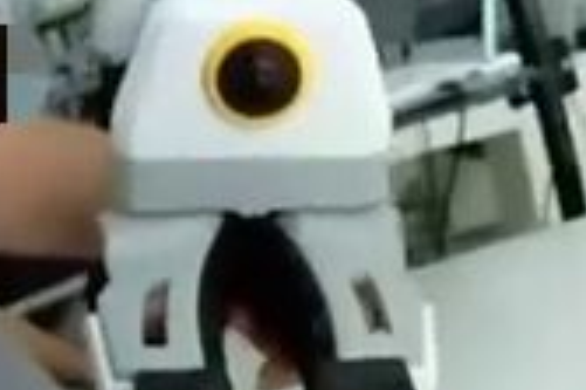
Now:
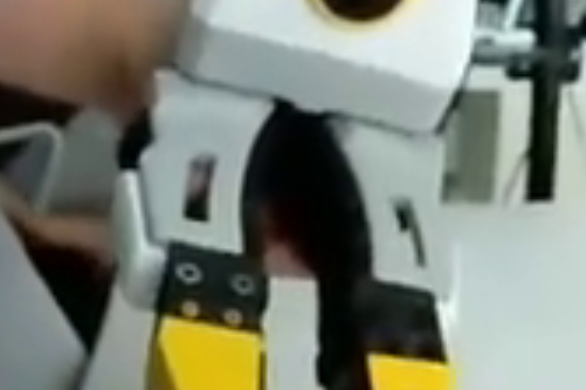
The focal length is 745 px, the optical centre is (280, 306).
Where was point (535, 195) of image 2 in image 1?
[570, 215]
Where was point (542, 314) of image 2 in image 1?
out of view
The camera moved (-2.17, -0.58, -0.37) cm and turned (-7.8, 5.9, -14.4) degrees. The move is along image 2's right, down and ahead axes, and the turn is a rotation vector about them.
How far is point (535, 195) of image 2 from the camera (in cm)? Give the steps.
Match in image 1: (570, 215)
Lens distortion: too large to triangulate
Depth by eye ≈ 78.2 cm
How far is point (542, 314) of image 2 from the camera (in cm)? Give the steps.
Match in image 1: out of view, so can't triangulate
Depth by eye ≈ 44.5 cm
